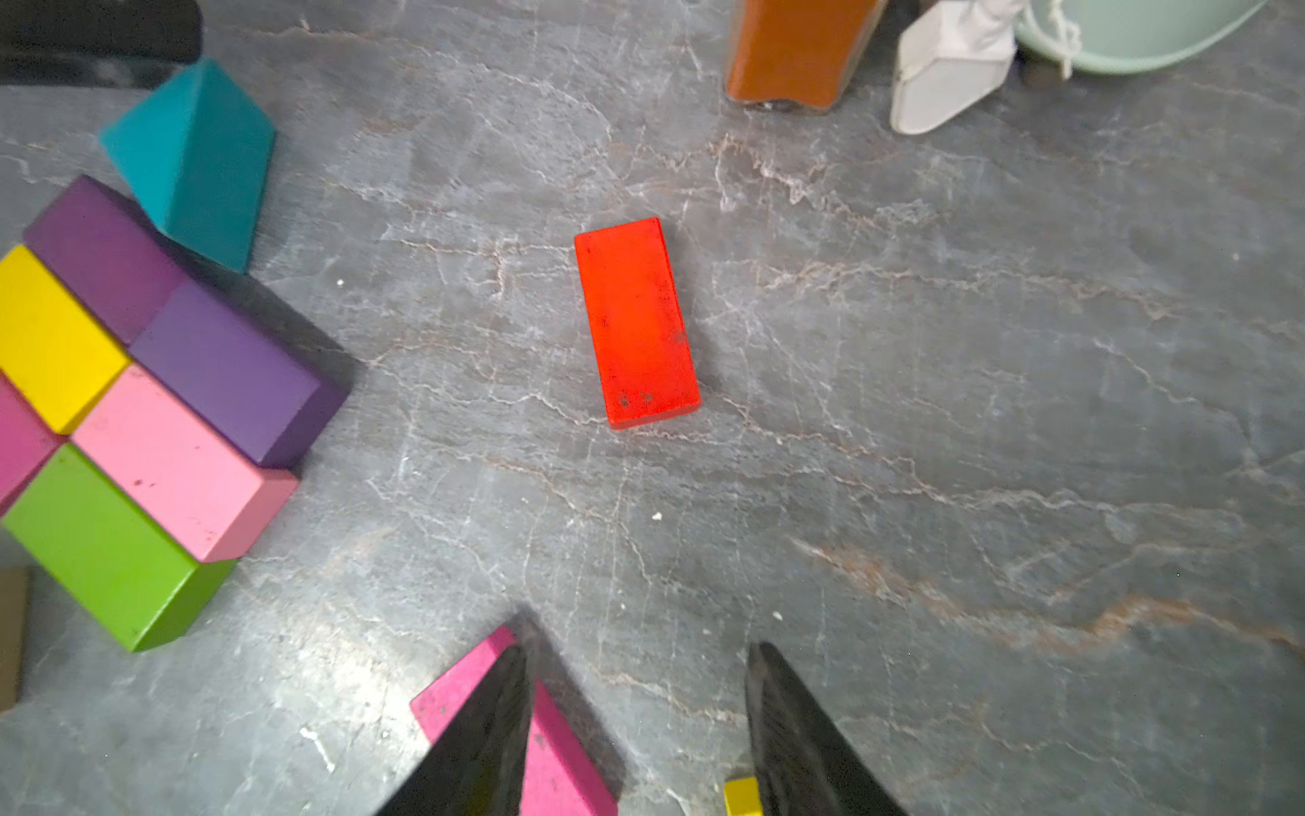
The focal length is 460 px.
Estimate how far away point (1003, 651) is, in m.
0.140
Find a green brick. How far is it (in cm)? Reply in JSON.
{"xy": [138, 582], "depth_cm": 13.6}
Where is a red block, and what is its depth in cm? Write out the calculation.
Pixel: (636, 324)
Endpoints: (614, 227), (657, 419)
Span in pixels = √((657 - 614)² + (419 - 227)²) = 197 px
True span ≈ 6.1 cm
Depth = focal length · true span / span in pixels = 460 · 6.1 / 197 = 14.2 cm
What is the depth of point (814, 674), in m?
0.140
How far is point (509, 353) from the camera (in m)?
0.159
